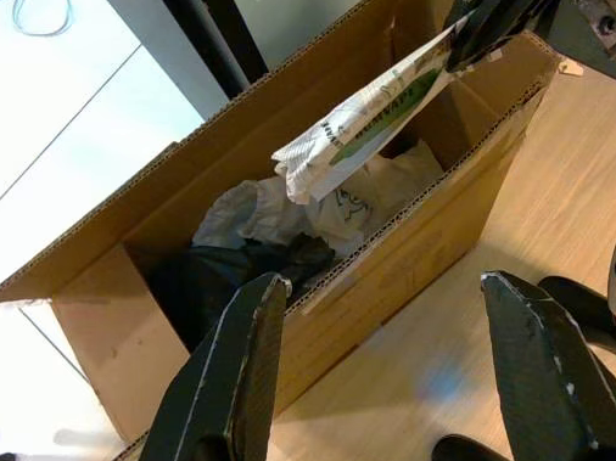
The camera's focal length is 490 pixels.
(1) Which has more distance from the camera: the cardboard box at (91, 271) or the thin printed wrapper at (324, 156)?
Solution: The cardboard box, it's more distant.
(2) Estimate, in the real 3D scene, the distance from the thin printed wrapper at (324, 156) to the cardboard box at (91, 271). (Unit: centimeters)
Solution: About 28.7 centimeters apart.
